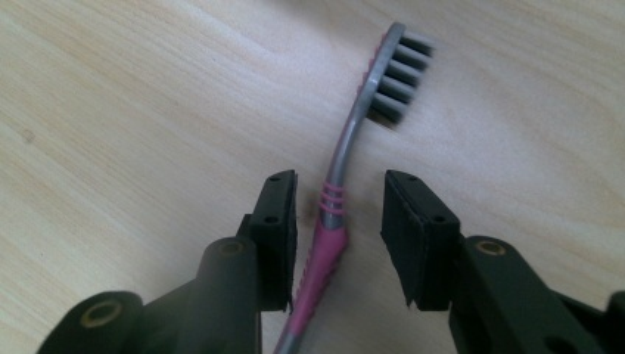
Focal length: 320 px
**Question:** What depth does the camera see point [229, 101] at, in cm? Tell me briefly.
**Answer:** 12.1 cm, roughly.

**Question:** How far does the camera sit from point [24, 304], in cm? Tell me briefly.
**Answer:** Close to 13.6 cm.

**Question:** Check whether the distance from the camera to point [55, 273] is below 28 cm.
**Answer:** Yes

